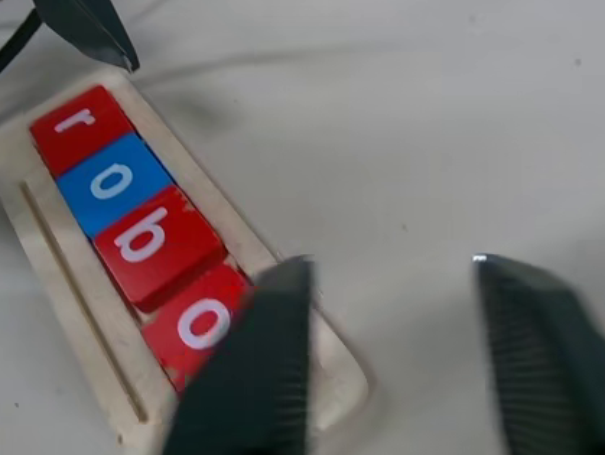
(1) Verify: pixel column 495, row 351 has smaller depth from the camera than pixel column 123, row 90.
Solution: yes
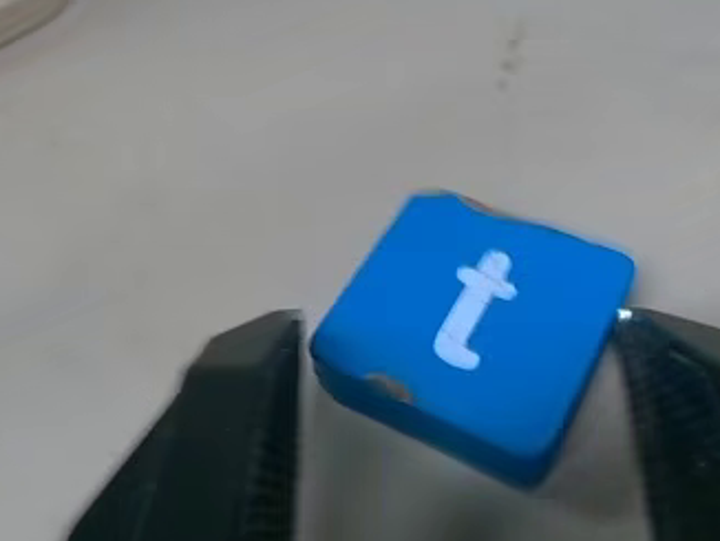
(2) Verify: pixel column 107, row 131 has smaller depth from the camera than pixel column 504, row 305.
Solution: no
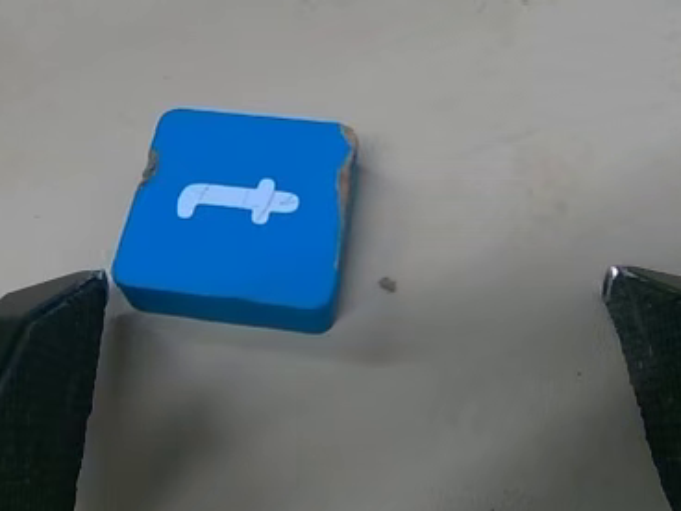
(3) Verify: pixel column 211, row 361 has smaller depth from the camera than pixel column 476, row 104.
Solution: yes
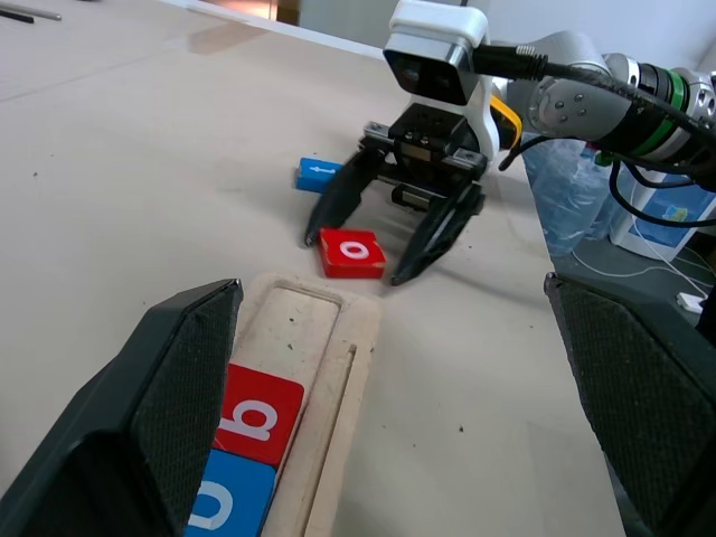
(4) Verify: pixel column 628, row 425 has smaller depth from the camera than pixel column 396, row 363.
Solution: yes
